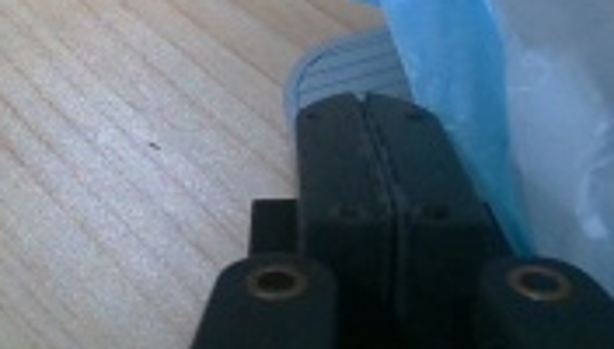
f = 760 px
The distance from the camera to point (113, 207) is 12.6 cm.
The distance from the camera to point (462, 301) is 7.8 cm.
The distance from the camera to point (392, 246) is 7.8 cm.
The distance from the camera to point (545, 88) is 9.2 cm.
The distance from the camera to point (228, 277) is 7.2 cm.
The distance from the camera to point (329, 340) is 6.4 cm.
